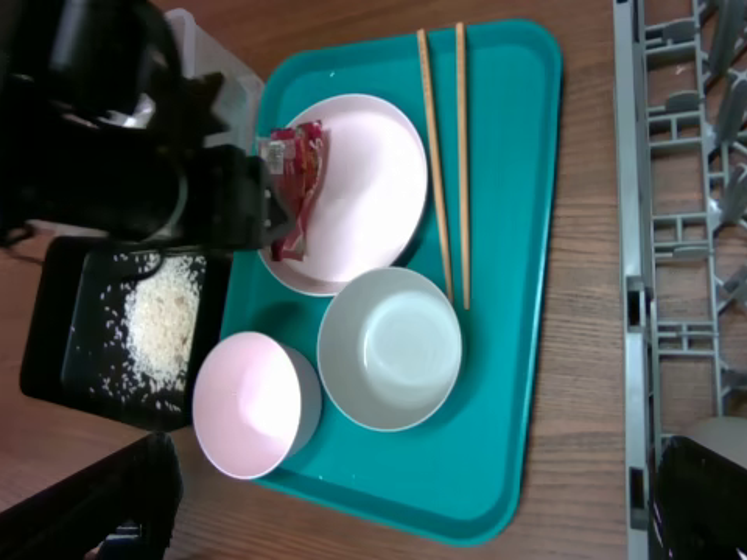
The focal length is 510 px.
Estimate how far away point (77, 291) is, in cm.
61.7
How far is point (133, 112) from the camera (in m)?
0.26
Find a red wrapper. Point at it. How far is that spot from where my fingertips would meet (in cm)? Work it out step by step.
Where the fingertips would meet: pixel (414, 463), depth ≈ 9.5 cm
Red wrapper: pixel (293, 153), depth ≈ 47.4 cm
Forward = object depth - fingertip depth = 47.4 - 9.5 = 37.9 cm
Right of the fingertips ≈ -11.4 cm
Down from the fingertips ≈ -15.2 cm
Total distance = √(forward² + right² + down²) = √(37.9² + (-11.4)² + (-15.2)²) = 42.4 cm
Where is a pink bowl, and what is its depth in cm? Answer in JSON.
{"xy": [256, 399], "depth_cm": 46.7}
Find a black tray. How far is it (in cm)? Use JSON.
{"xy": [69, 358], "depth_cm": 60.5}
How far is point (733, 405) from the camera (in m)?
0.31
